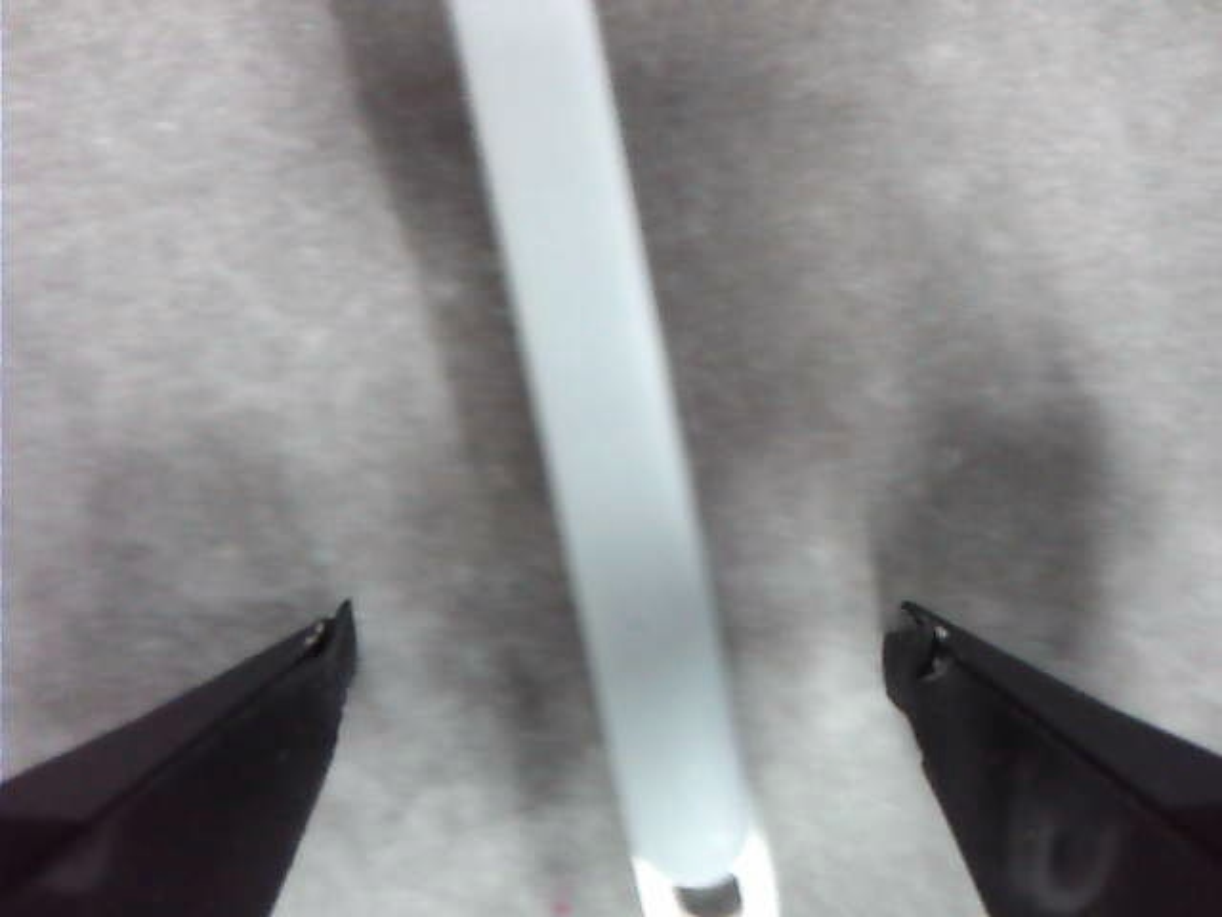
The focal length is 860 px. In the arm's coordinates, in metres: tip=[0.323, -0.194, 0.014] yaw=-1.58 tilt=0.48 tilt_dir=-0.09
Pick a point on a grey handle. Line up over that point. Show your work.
Grey handle: pixel (600, 480)
Where the gripper would land: (624, 634)
Offset right in the image ≈ -0.004 m
Offset up in the image ≈ 0.023 m
Image right, in the arm's axes = (cos(yaw), sin(yaw)) = (cos(-1.58), sin(-1.58)) = (-0.009, -1.000)
Image up, in the arm's axes = (-sin(yaw), cos(yaw)) = (1.000, -0.009)
Move = offset right * image right + offset up * image up = -0.004 * (-0.009, -1.000) + 0.023 * (1.000, -0.009) = (0.023, 0.004) m
New position = tip + move = (0.323, -0.194) + (0.023, 0.004) = (0.346, -0.190) m
Length of the move = sqrt(0.023^2 + 0.004^2) = 0.023 m
Already lined up (within 0.02 m)? 0.023 >= 0.02, so no
